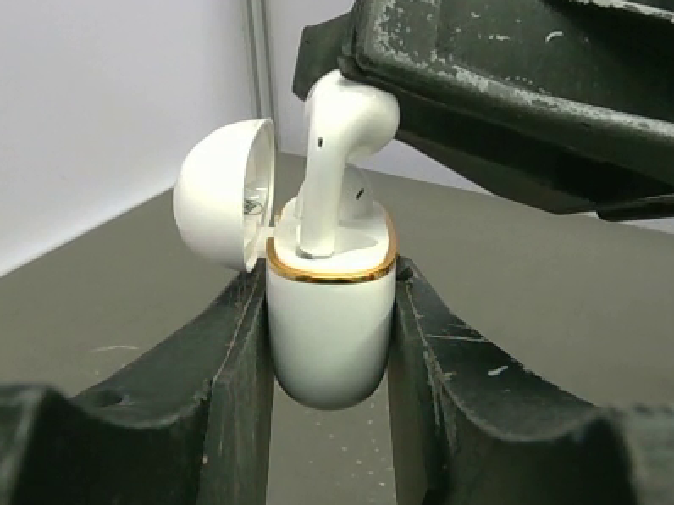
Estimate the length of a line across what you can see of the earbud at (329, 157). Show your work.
Actual span ≈ 2.3 cm
Edges: (301, 215), (366, 85)
Apparent span = √((366 - 301)² + (215 - 85)²) = 145 px
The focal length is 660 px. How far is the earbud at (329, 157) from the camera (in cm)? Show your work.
Depth = focal length · actual span / apparent span = 660 · 2.3 / 145 = 10.5 cm
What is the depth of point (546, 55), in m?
0.11
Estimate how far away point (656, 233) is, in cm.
70.9
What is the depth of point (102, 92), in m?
0.79
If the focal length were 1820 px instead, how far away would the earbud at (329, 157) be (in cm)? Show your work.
Depth = focal length · actual span / apparent span = 1820 · 2.3 / 145 = 28.9 cm
